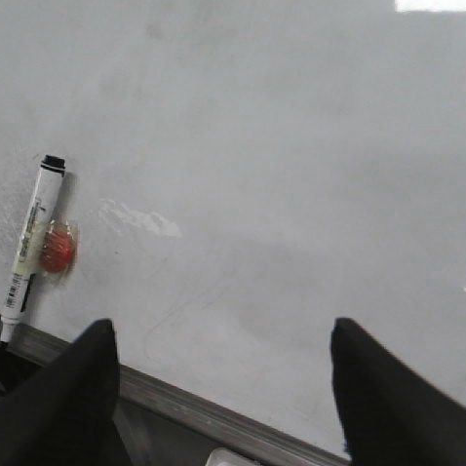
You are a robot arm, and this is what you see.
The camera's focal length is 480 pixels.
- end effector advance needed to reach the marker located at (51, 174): 21.6 centimeters.
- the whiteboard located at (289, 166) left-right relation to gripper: Right.
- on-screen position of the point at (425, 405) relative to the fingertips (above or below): Below.
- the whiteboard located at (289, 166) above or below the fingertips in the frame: Above.
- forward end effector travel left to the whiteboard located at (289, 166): 17.1 centimeters.
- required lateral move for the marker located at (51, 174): Left.
